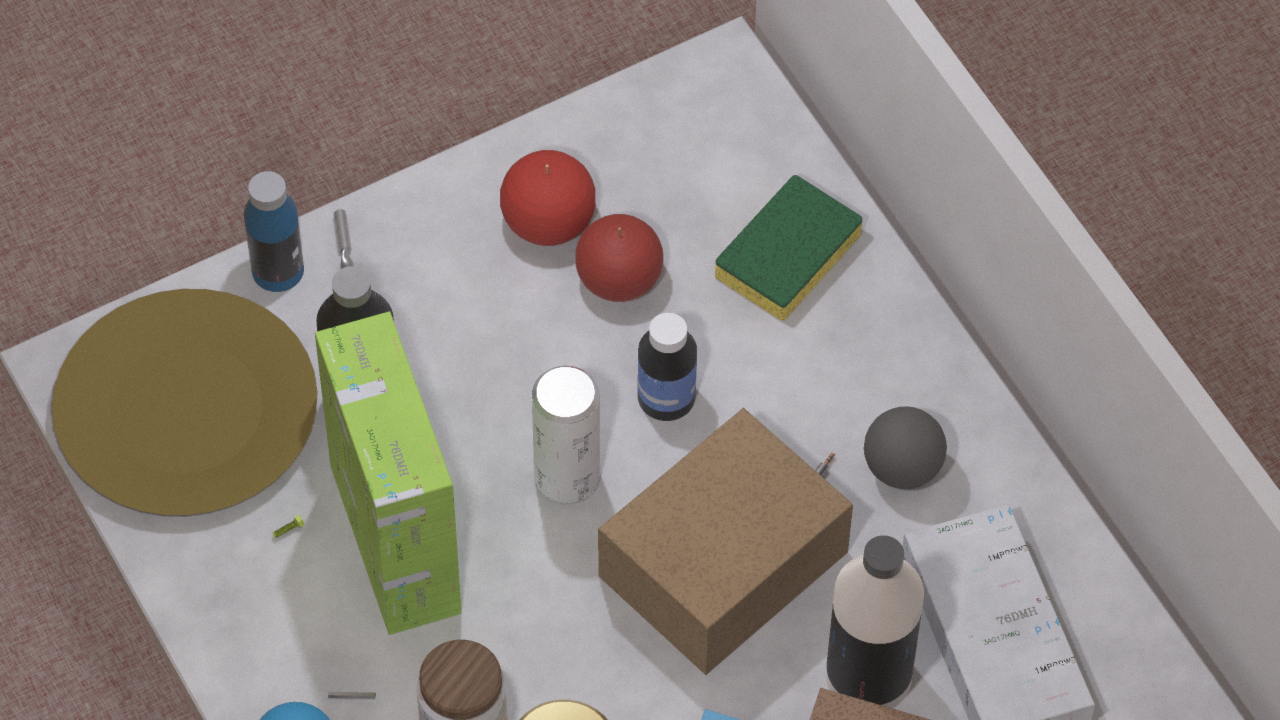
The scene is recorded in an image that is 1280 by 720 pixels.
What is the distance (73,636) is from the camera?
13.562 ft

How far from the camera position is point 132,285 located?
436.3 cm

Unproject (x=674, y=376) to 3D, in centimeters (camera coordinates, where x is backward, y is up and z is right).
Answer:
(-315.3, -1.3, 2.8)

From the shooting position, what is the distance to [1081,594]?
313.0cm

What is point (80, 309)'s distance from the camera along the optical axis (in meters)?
4.35

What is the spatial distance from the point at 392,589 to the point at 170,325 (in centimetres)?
34.7

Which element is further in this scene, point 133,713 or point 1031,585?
point 133,713

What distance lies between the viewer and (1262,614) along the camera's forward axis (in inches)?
118.40

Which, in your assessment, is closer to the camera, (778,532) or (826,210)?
(778,532)

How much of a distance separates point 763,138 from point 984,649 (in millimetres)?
535

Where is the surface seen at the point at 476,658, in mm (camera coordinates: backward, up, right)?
(-2953, -224, -123)

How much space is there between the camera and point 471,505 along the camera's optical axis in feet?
10.39

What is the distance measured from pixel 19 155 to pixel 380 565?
1.57m

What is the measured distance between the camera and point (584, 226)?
3.27 m

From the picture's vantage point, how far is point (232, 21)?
4.55 meters

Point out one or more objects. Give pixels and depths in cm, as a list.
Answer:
- bolt (289, 526): 314.9 cm
- bottle (667, 368): 314.6 cm

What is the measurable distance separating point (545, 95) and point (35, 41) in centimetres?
59.4

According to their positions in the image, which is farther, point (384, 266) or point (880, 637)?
point (384, 266)
